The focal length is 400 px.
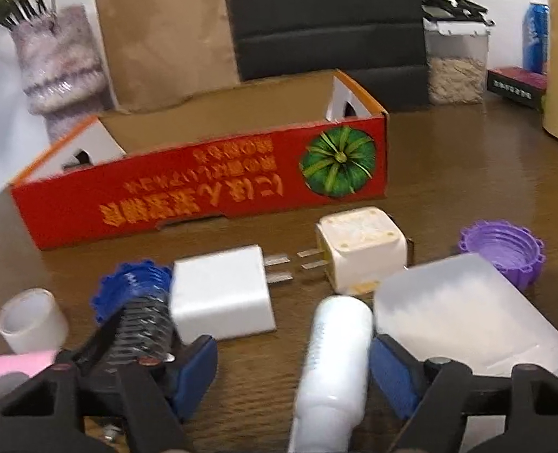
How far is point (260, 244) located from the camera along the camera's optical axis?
0.289 meters

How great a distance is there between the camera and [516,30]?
57.1 cm

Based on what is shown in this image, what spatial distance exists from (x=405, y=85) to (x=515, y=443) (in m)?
0.532

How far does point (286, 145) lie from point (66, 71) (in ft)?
1.310

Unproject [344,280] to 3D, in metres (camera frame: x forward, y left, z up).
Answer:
(0.218, -0.036, -0.029)

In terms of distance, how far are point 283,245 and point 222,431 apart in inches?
5.77

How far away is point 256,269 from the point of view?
0.698ft

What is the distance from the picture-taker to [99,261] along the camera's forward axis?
0.995 ft

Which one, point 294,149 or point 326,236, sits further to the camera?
point 294,149

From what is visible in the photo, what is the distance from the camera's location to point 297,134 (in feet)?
0.946

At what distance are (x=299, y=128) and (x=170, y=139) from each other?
284mm

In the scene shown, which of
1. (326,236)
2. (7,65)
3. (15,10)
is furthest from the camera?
(7,65)

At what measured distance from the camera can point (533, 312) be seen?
13.8 cm

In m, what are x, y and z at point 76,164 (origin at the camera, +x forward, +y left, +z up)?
(0.410, 0.227, 0.072)

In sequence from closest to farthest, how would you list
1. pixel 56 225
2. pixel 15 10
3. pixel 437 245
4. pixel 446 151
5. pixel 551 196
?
pixel 437 245
pixel 551 196
pixel 56 225
pixel 446 151
pixel 15 10

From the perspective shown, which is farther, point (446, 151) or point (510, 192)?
point (446, 151)

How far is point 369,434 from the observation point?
0.147 m

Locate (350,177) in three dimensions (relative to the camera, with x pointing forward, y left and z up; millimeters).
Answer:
(309, -55, 38)

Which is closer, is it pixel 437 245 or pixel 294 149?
pixel 437 245

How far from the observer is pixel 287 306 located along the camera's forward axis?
0.743 feet

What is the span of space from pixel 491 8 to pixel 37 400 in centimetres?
76.3

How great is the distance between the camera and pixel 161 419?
0.071 metres
